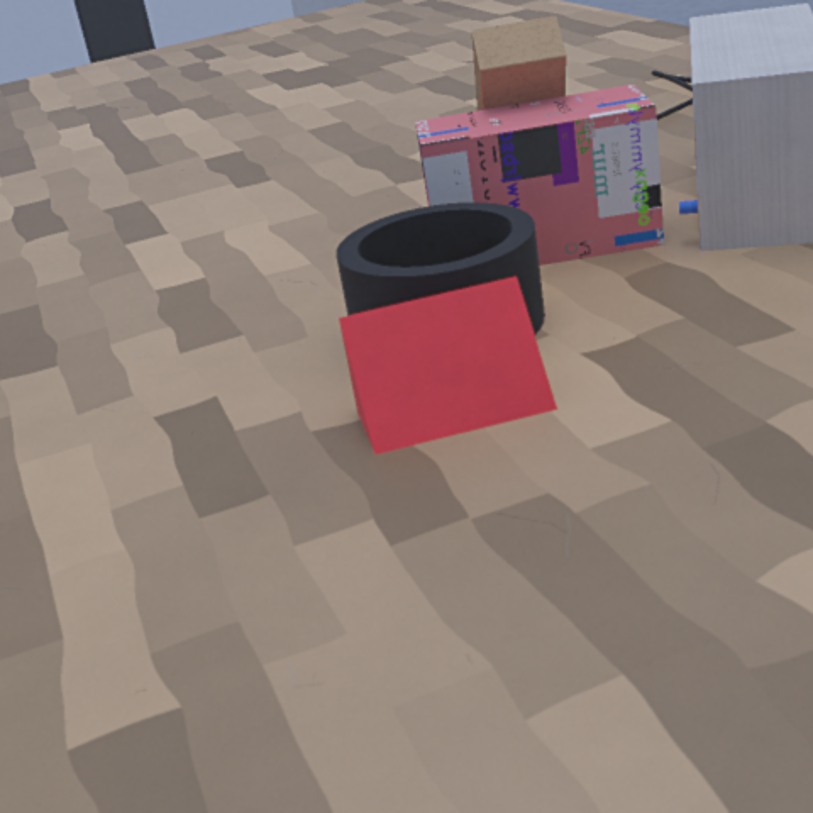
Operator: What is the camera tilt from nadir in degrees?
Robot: about 63 degrees
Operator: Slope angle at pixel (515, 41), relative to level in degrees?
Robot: about 35 degrees
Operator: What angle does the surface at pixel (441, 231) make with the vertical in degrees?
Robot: about 0 degrees
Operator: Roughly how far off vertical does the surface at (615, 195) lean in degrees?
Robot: about 0 degrees
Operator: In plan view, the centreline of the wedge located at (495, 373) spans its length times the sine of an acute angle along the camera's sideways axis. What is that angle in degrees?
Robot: about 82 degrees
